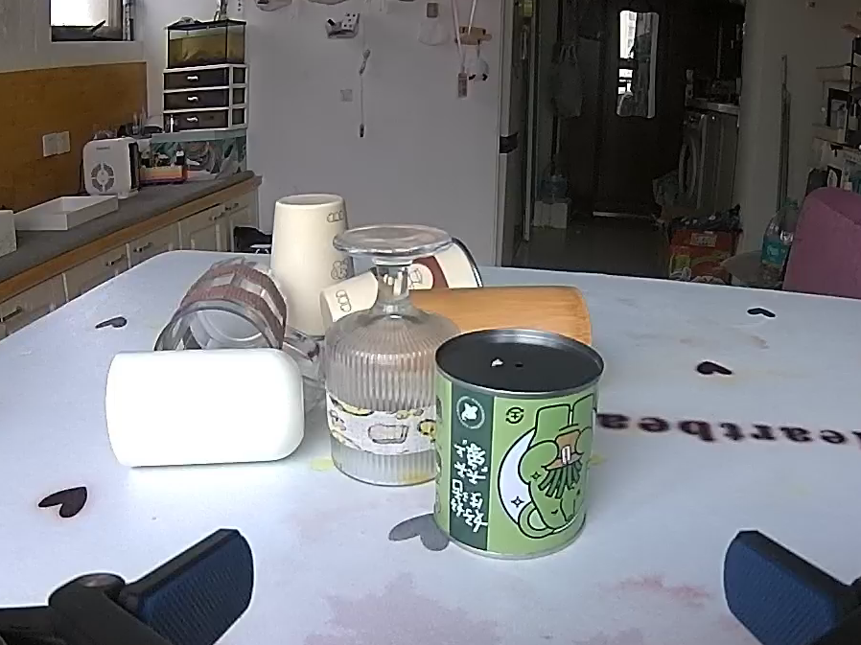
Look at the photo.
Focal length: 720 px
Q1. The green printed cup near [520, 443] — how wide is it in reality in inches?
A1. 2.5 inches

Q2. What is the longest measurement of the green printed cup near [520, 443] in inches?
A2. 3.9 inches

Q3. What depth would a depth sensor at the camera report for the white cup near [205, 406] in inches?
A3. 13.2 inches

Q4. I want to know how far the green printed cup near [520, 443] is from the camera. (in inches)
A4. 11.0 inches

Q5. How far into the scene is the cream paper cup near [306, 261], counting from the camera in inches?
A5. 20.2 inches

